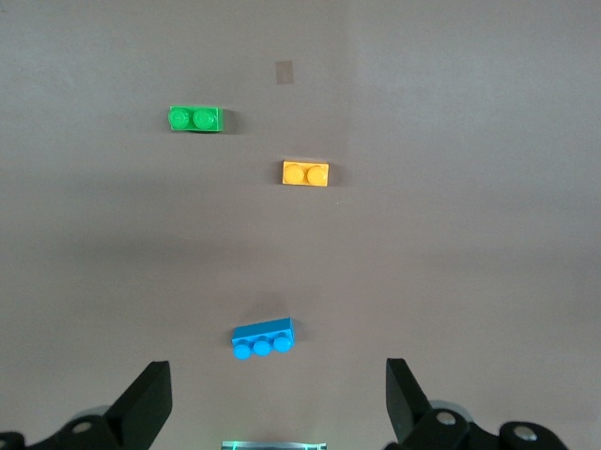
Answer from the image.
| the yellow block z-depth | 50.5 cm |
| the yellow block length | 6.1 cm |
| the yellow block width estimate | 3.3 cm |
